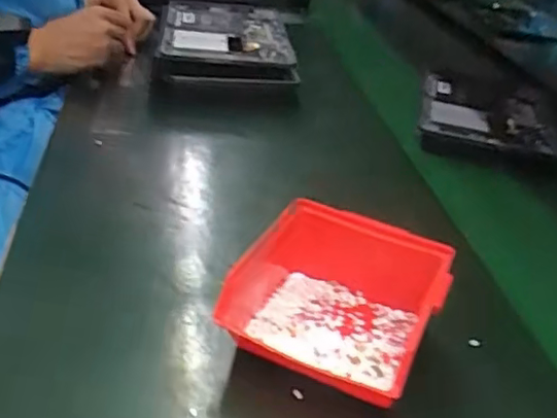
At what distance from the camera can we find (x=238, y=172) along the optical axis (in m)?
0.668

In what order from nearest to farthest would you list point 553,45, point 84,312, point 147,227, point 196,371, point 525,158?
point 196,371 < point 84,312 < point 147,227 < point 525,158 < point 553,45

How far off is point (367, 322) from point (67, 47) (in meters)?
0.550

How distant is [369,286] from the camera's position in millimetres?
501

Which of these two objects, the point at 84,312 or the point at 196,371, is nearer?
the point at 196,371

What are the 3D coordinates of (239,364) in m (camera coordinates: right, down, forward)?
(-0.026, 0.104, 0.426)

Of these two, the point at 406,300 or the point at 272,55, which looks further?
the point at 272,55

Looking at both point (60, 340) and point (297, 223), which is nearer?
point (60, 340)

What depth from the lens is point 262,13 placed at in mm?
1024

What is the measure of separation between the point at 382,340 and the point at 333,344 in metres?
0.040

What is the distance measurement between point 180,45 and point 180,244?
0.413 meters

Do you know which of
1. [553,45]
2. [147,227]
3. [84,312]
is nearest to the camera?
[84,312]

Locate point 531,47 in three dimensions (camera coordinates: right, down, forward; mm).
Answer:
(629, -401, 1611)

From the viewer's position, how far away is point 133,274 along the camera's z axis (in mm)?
491

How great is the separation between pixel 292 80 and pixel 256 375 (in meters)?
0.504

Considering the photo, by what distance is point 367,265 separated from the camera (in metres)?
0.488

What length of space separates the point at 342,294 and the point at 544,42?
135.9cm

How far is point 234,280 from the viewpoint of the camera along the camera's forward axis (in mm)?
397

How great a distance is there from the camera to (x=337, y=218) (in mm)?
474

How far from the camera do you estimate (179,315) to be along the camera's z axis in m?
0.449

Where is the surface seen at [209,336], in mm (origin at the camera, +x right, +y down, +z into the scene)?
(-47, 87, 437)

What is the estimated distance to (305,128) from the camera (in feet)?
2.663

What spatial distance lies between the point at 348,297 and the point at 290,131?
14.19 inches
